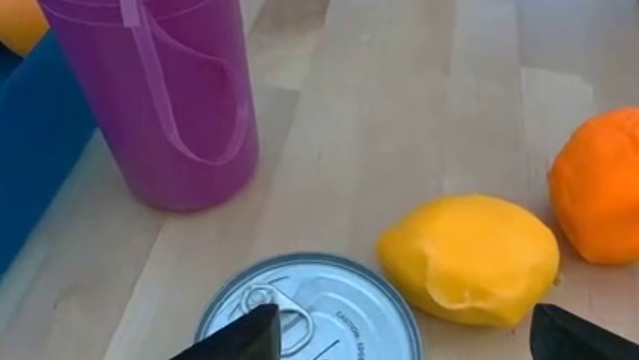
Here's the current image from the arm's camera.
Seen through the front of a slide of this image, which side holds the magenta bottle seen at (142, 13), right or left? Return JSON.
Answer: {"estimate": "left"}
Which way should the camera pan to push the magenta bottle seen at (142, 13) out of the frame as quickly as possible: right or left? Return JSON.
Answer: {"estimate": "right"}
